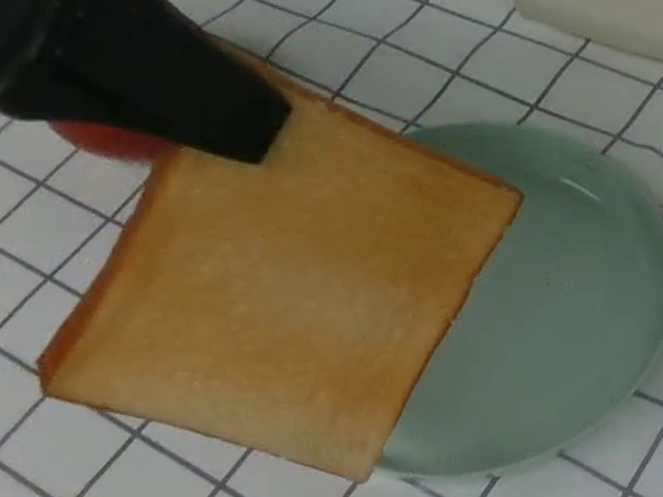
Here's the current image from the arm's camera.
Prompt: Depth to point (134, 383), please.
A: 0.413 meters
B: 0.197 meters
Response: A

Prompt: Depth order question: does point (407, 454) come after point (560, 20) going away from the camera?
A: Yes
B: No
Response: B

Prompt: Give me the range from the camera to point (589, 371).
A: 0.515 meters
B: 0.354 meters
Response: A

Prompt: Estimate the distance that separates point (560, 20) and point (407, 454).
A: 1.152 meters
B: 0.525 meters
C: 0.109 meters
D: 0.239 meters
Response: D

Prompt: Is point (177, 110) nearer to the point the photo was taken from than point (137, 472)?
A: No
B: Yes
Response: B

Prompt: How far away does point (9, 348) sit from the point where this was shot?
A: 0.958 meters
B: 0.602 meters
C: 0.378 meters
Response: B

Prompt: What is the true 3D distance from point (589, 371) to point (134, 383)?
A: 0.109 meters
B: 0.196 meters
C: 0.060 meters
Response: B

